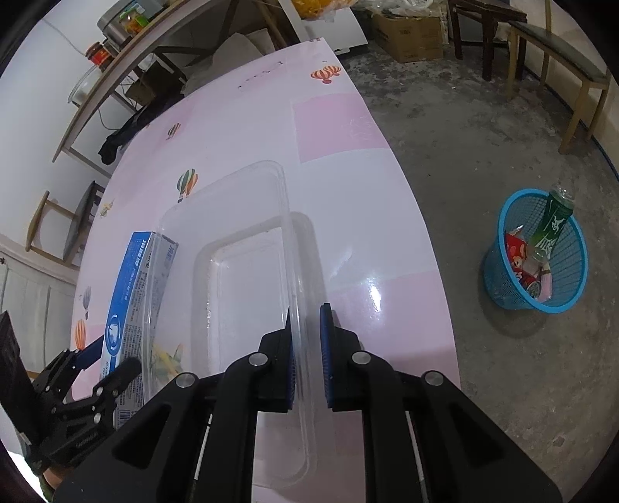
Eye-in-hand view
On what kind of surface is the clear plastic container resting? A pink and white tabletop
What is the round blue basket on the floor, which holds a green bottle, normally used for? It is normally used for collecting rubbish.
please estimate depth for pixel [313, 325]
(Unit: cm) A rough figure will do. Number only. 13
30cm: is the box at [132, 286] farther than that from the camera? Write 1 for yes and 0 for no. 0
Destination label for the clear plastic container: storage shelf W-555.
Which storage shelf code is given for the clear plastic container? The clear plastic container should go to storage shelf W-555.
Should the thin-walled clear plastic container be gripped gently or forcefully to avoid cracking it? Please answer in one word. Gently
